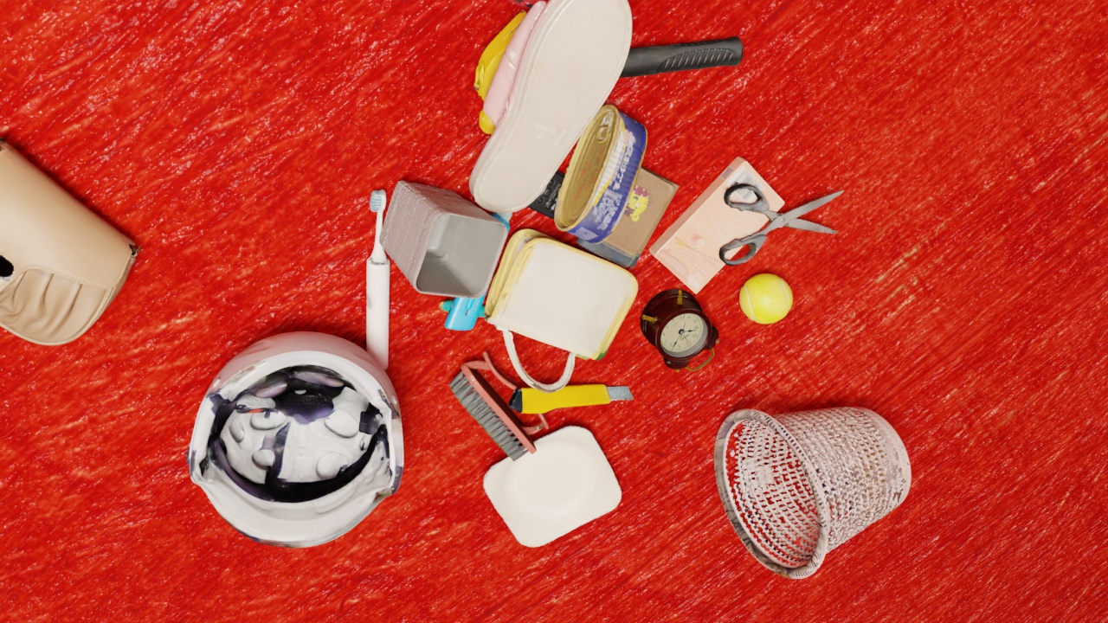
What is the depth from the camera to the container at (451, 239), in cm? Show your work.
Opposite edges: (384, 220), (498, 260)
Actual size parallel to the image plane ≈ 13.0 cm
Size in the image = √((498 - 384)² + (260 - 220)²) = 121 px
Focal length ≈ 790 px
Distance = focal length × actual size / size in the image = 790 × 13.0 / 121 = 84.9 cm
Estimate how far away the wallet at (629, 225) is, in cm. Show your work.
Opposite edges: (654, 173), (604, 258)
Actual size parallel to the image plane ≈ 11.7 cm
Size in the image = √((654 - 604)² + (258 - 173)²) = 99 px
Distance = focal length × actual size / size in the image = 790 × 11.7 / 99 = 93.4 cm
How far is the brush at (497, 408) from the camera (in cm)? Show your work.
Opposite edges: (460, 366), (535, 451)
Actual size parallel to the image plane ≈ 14.2 cm
Size in the image = √((535 - 460)² + (451 - 366)²) = 113 px
Distance = focal length × actual size / size in the image = 790 × 14.2 / 113 = 99.3 cm
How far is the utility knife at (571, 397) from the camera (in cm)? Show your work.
Opposite edges: (509, 402), (632, 395)
Actual size parallel to the image plane ≈ 15.8 cm
Size in the image = √((632 - 509)² + (402 - 395)²) = 123 px
Distance = focal length × actual size / size in the image = 790 × 15.8 / 123 = 101.5 cm
